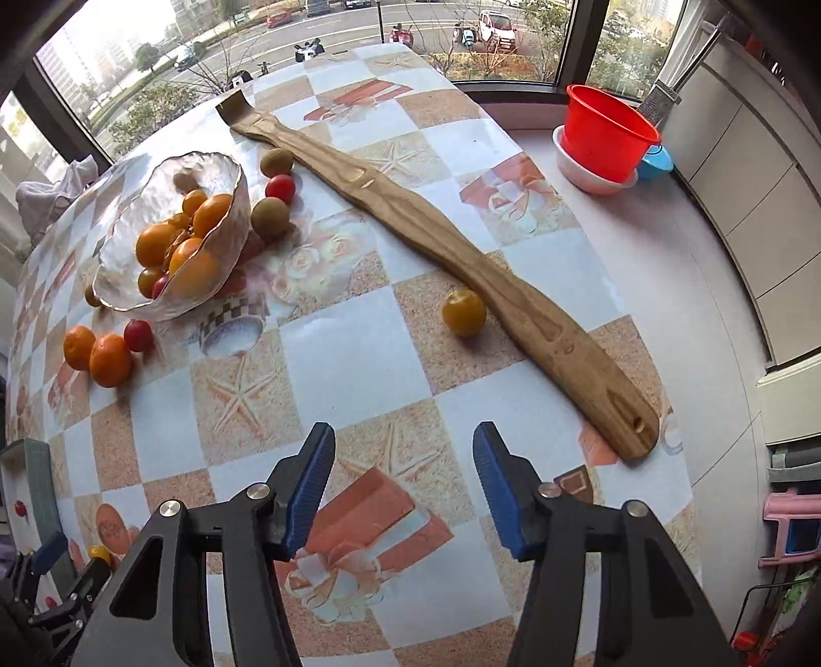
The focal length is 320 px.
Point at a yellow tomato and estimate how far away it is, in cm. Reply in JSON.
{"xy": [463, 311], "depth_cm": 14.4}
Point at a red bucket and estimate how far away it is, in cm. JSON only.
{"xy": [607, 135], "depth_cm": 61.2}
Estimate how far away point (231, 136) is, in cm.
23.1
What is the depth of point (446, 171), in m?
0.189
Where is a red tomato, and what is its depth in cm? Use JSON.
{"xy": [279, 189], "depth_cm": 17.8}
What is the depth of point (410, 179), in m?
0.189
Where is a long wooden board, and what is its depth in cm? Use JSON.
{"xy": [441, 240], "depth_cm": 16.2}
